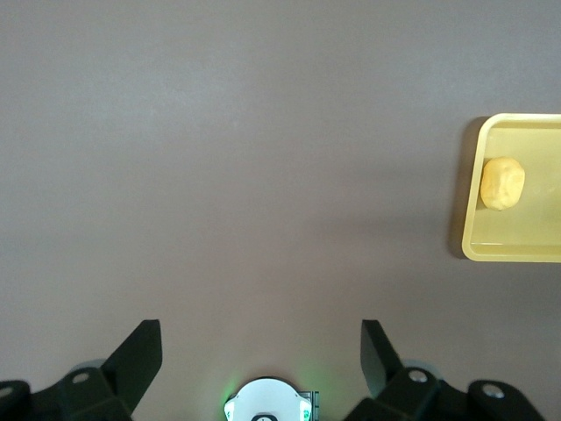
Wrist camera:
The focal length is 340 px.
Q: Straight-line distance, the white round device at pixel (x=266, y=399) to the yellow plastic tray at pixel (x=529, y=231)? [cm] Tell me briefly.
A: ~60.6 centimetres
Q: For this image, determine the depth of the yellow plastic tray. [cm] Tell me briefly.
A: Maybe 61.5 centimetres.
